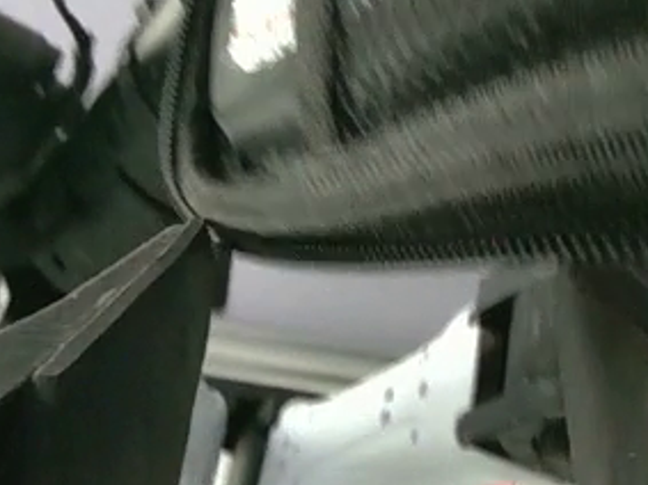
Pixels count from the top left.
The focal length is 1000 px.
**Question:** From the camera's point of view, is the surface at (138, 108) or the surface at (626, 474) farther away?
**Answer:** the surface at (138, 108)

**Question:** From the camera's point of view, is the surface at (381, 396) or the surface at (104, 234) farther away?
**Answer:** the surface at (381, 396)

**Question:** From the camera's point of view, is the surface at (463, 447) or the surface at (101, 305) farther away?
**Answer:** the surface at (463, 447)

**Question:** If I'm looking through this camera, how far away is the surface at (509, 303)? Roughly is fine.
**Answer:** approximately 374 millimetres

